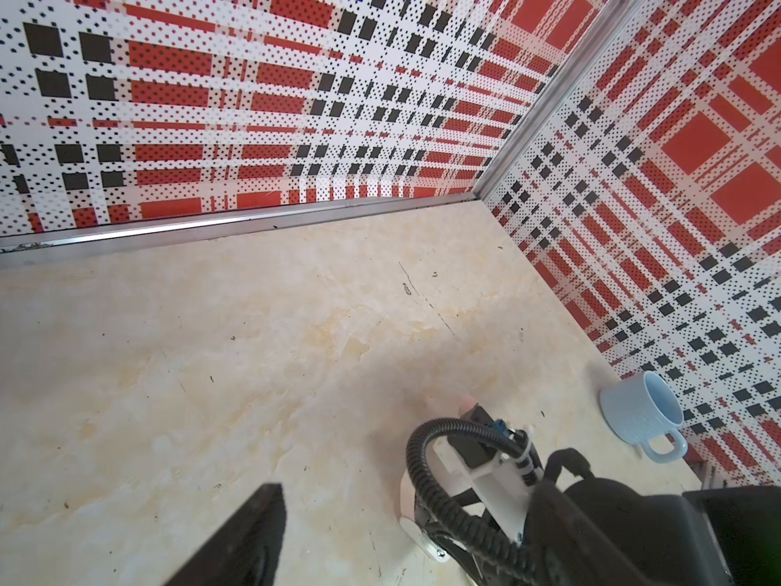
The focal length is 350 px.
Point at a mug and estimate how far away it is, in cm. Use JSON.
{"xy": [640, 406], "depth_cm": 57.5}
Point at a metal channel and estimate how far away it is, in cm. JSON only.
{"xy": [565, 84], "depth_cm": 71.4}
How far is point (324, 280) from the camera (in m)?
0.488
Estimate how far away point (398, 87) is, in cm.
51.3
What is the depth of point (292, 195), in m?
0.566
